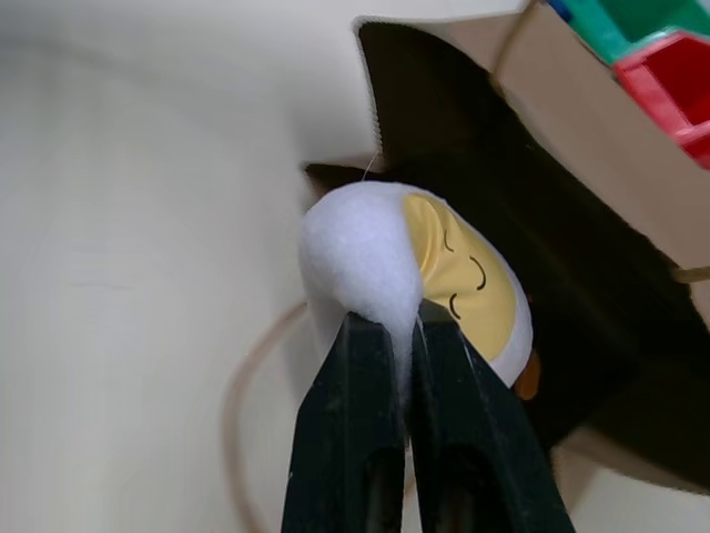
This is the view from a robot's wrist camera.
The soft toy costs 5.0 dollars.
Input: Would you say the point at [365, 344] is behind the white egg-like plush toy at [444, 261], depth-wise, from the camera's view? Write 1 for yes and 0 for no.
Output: 0
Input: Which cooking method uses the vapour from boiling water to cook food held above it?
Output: Steaming
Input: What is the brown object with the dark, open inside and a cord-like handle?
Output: It looks like an open brown paper bag.
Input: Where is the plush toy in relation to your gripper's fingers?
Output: The plush toy is held between the gripper's fingers.
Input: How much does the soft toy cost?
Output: The soft toy costs 5.0 dollars.
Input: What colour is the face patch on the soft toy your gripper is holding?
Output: Yellow
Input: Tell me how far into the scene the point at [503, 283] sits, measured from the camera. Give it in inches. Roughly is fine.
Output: approx. 5 inches
